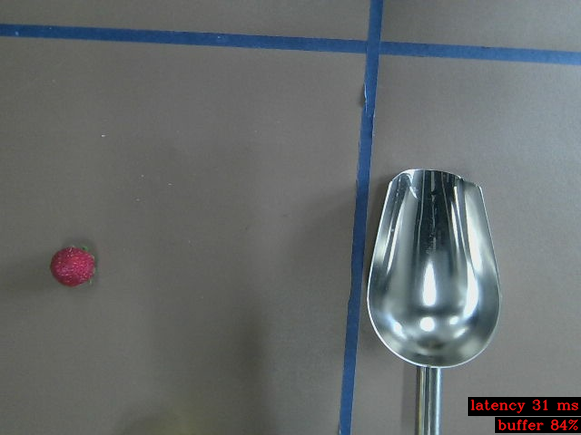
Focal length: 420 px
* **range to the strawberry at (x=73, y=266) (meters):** 0.33
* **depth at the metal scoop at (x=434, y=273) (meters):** 0.32
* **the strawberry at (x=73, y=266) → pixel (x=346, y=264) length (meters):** 0.22
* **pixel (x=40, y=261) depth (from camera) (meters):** 0.35
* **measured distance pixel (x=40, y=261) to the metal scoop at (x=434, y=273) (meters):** 0.32
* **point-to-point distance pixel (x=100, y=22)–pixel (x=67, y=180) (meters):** 0.13
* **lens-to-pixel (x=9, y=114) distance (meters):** 0.34
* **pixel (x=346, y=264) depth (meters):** 0.34
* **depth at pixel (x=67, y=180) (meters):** 0.35
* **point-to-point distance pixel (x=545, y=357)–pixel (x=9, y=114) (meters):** 0.48
